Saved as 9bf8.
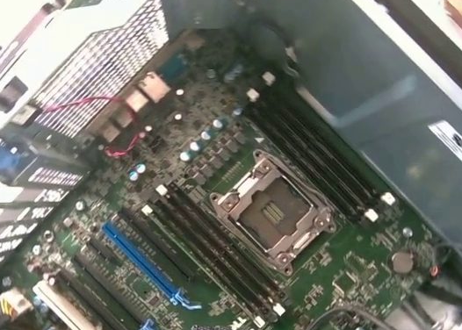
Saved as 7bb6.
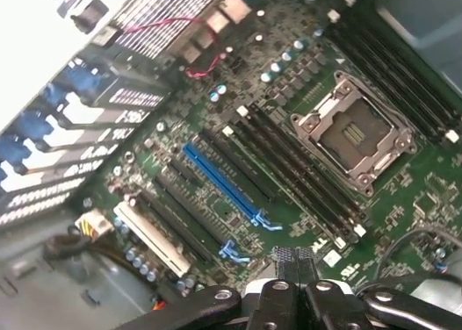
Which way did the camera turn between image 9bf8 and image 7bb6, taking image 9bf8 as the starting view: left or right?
left
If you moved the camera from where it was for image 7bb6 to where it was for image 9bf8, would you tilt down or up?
up
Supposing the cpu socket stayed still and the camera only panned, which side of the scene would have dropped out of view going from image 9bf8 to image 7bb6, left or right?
right
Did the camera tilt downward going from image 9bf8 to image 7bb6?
yes
